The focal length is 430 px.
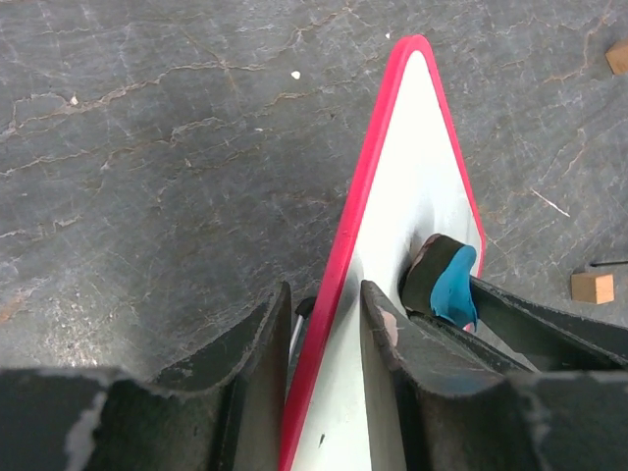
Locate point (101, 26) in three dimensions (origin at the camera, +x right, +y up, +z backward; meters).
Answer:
(-0.141, 0.138, -0.285)

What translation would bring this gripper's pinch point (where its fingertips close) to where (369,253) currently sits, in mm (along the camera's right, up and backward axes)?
(17, 12, -5)

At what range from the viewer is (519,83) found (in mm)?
432

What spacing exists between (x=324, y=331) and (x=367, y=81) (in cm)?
28.4

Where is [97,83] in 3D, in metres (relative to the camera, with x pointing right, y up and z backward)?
(-0.143, 0.100, -0.284)

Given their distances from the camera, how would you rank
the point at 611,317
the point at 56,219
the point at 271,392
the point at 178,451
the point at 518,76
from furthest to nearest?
the point at 611,317
the point at 518,76
the point at 56,219
the point at 271,392
the point at 178,451

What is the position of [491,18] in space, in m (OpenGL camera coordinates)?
(0.177, 0.218, -0.416)

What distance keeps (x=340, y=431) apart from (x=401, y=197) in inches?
3.70

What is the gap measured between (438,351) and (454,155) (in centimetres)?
17.6

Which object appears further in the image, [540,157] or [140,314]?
[540,157]

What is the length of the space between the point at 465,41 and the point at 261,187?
0.826ft

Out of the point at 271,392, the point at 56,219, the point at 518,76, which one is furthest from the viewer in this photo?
the point at 518,76

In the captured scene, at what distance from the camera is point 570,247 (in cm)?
46.5

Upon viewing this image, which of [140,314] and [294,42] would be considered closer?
[140,314]

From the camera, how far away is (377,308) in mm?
112

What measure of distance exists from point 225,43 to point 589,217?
0.434 meters

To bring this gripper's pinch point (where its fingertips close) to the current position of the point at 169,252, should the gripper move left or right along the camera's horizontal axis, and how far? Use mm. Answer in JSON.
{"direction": "left", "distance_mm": 105}

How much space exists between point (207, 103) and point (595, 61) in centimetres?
45.3

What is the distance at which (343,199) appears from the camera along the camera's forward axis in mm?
354

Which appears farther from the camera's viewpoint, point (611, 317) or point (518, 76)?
point (611, 317)

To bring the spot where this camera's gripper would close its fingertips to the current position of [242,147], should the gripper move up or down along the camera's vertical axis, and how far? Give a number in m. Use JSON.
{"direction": "up", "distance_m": 0.085}

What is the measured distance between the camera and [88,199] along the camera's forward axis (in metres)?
0.283

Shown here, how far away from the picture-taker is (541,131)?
0.445 m

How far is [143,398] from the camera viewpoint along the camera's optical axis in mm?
39

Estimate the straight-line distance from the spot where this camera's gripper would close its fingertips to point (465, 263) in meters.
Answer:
0.075

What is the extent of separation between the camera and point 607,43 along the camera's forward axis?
1.604 feet

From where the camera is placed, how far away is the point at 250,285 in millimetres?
325
